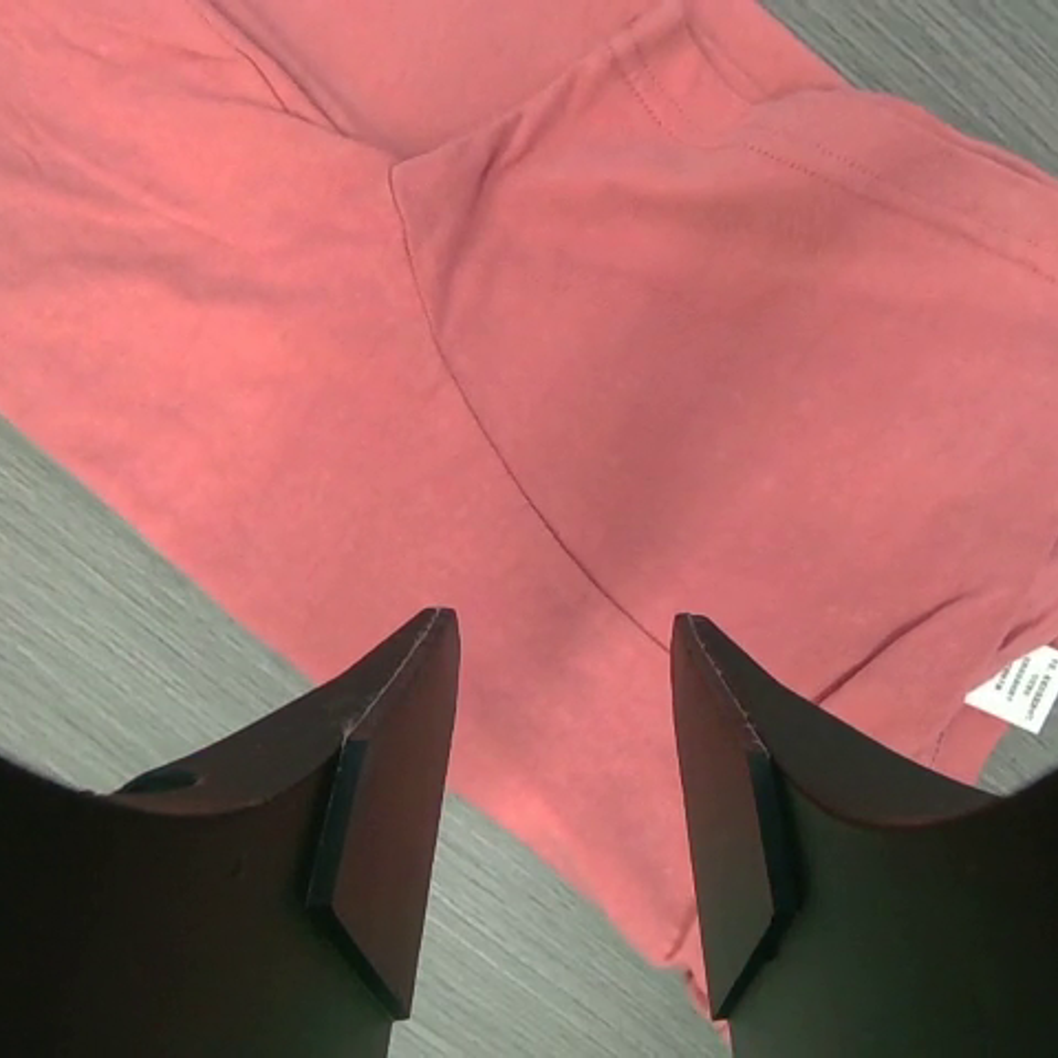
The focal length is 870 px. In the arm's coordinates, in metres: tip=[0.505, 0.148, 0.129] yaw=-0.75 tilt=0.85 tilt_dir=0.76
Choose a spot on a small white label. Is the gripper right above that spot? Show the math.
Small white label: at (1021, 695)
Going straight down, the gripper lands at: (543, 578)
Error right in the picture ≈ 0.147 m
Error up in the picture ≈ -0.037 m
Picture right, in the arm's axes = (cos(yaw), sin(yaw)) = (cos(-0.75), sin(-0.75)) = (0.732, -0.682)
Picture up, in the arm's axes = (-sin(yaw), cos(yaw)) = (0.682, 0.732)
Move = error right × picture right + error up × picture up = 0.147 × (0.732, -0.682) + (-0.037) × (0.682, 0.732) = (0.082, -0.127) m
New position = tip + move = (0.505, 0.148) + (0.082, -0.127) = (0.587, 0.021) m
Length of the move = √(0.082² + (-0.127)²) = 0.151 m
Lined up (within 0.02 m)? 0.151 ≥ 0.02, so no
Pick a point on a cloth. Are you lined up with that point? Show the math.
Cloth: at (633, 336)
Going straight down, the gripper lands at: (543, 578)
Error right in the picture ≈ 0.026 m
Error up in the picture ≈ 0.071 m
Picture right, in the arm's axes = (cos(yaw), sin(yaw)) = (cos(-0.75), sin(-0.75)) = (0.732, -0.682)
Picture up, in the arm's axes = (-sin(yaw), cos(yaw)) = (0.682, 0.732)
Move = error right × picture right + error up × picture up = 0.026 × (0.732, -0.682) + 0.071 × (0.682, 0.732) = (0.067, 0.034) m
New position = tip + move = (0.505, 0.148) + (0.067, 0.034) = (0.572, 0.182) m
Length of the move = √(0.067² + 0.034²) = 0.075 m
Lined up (within 0.02 m)? 0.075 ≥ 0.02, so no
